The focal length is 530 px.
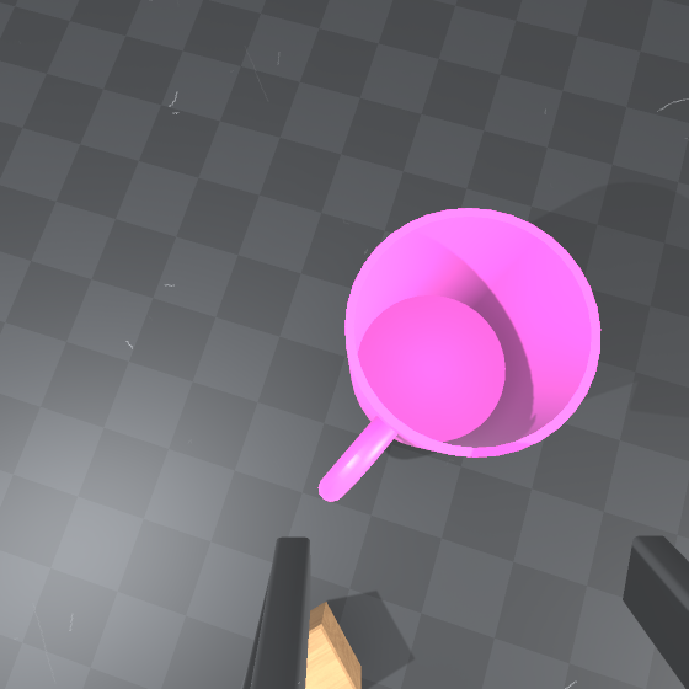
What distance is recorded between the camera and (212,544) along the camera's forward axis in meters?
0.27

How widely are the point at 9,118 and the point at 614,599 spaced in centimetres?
41.5

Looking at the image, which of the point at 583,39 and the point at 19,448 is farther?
the point at 583,39

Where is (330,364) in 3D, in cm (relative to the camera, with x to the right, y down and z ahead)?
(-0.7, 1.1, 27.8)

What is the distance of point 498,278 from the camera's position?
8.80 inches

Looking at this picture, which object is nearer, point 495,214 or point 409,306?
point 495,214

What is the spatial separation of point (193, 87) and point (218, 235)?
9.2cm

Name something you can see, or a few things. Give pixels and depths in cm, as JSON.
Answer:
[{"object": "block", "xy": [330, 653], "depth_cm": 22.4}, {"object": "mug", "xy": [465, 340], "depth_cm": 27.4}]

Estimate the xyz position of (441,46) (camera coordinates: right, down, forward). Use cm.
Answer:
(5.6, -17.3, 30.8)

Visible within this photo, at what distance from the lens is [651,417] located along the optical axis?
269mm

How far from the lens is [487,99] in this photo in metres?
0.30

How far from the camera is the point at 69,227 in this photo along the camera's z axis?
296 millimetres

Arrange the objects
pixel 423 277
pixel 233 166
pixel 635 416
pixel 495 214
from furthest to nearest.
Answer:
pixel 233 166 → pixel 635 416 → pixel 423 277 → pixel 495 214

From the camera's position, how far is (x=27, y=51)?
0.32m

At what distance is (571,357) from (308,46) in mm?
240

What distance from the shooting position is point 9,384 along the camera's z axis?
0.924 ft

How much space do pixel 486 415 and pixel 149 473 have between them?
17.4 centimetres

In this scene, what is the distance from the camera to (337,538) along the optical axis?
26.4cm
